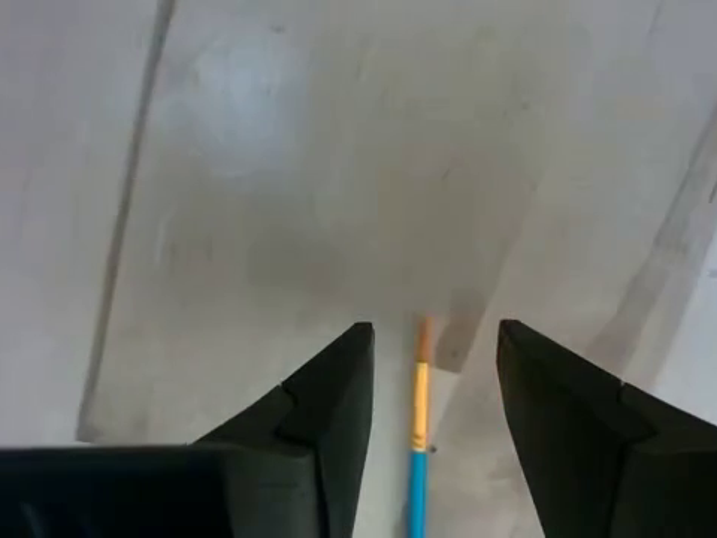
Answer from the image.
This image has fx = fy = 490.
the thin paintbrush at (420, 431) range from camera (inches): 5.1
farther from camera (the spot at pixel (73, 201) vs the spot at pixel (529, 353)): spot at pixel (73, 201)
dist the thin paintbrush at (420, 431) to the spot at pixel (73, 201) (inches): 3.9
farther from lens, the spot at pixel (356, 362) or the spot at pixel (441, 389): spot at pixel (441, 389)
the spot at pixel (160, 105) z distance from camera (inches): 4.1
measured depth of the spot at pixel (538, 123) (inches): 4.2
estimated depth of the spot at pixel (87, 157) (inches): 4.2
